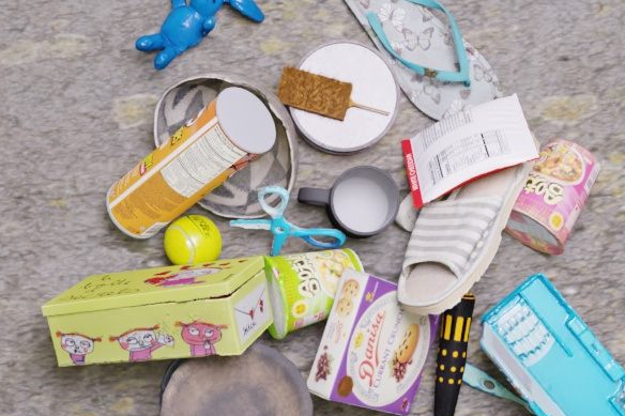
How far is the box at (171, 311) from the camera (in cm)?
107.1
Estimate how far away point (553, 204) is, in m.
1.093
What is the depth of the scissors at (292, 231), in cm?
111.3
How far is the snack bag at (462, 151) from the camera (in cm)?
110.6
